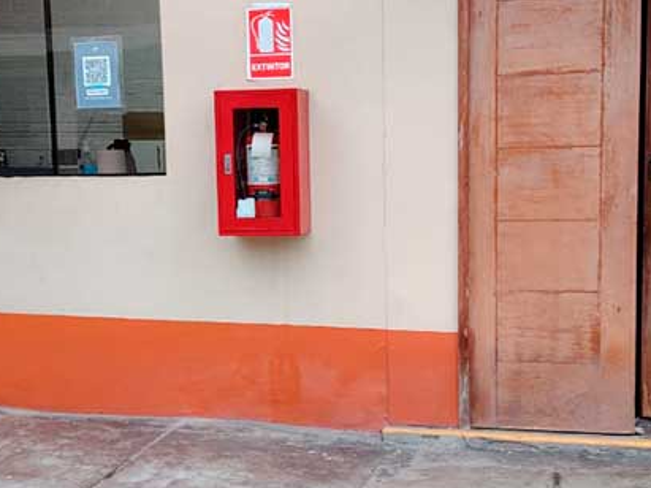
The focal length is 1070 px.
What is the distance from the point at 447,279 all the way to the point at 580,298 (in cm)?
68

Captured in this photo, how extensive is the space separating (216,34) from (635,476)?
3.11 metres

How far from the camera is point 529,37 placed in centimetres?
539

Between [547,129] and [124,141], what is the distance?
7.83ft

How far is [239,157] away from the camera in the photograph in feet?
18.2

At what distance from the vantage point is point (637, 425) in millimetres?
5673

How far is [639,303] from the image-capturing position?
5752 mm

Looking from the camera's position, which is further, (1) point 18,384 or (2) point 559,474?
(1) point 18,384

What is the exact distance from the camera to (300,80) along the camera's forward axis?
563 cm

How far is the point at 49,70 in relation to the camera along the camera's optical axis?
6128 millimetres

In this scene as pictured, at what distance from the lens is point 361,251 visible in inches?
222

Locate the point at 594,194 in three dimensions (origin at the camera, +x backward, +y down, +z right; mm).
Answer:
(-5386, -250, 1355)

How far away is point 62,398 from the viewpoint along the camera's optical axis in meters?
6.18

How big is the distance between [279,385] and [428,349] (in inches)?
33.6

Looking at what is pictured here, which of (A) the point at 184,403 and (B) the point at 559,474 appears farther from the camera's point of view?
(A) the point at 184,403

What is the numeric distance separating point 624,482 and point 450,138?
74.3 inches

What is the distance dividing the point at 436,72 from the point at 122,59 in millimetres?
1818

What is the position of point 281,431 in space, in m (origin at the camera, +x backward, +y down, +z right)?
(-5.78, 1.02, -0.24)

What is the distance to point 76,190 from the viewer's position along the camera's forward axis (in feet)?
19.7

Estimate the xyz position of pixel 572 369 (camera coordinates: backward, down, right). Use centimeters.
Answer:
(-551, 65, 127)
